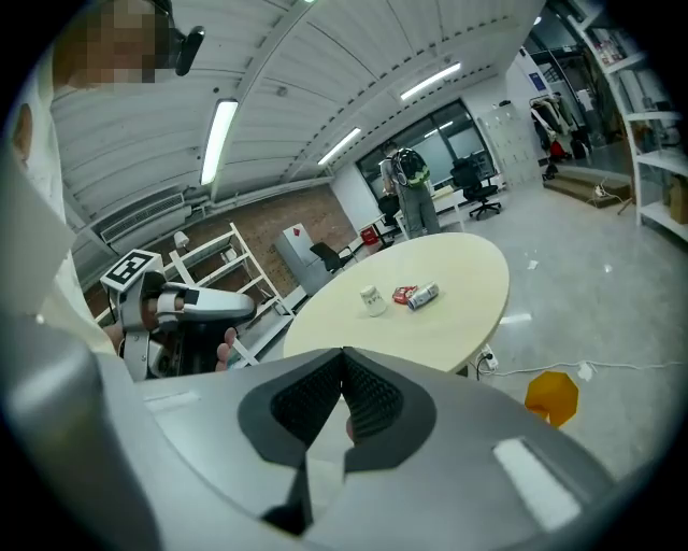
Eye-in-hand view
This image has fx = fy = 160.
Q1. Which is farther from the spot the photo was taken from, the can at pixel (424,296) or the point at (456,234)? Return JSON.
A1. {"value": "point at (456,234)"}

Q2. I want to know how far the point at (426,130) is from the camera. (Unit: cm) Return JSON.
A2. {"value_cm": 322.1}

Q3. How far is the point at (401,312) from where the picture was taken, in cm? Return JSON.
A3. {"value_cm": 46.4}

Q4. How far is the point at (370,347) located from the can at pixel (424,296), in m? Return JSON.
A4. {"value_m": 0.202}

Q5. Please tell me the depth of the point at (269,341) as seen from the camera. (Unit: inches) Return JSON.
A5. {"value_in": 98.4}

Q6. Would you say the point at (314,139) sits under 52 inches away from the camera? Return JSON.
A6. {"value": false}

